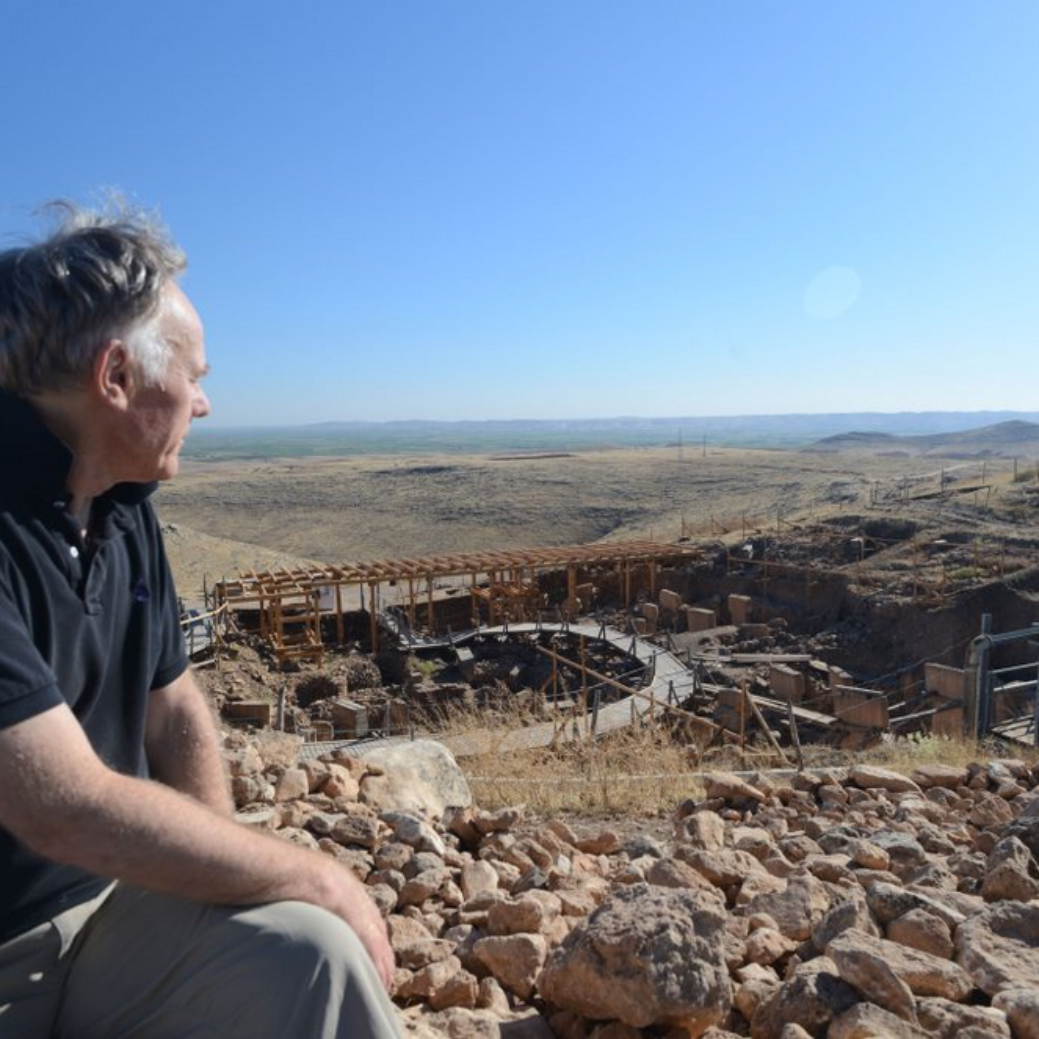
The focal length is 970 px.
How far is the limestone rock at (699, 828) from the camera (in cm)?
428.1
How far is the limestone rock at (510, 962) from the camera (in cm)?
266.4
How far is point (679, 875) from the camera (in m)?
3.318
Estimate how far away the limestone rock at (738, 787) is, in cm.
527.7
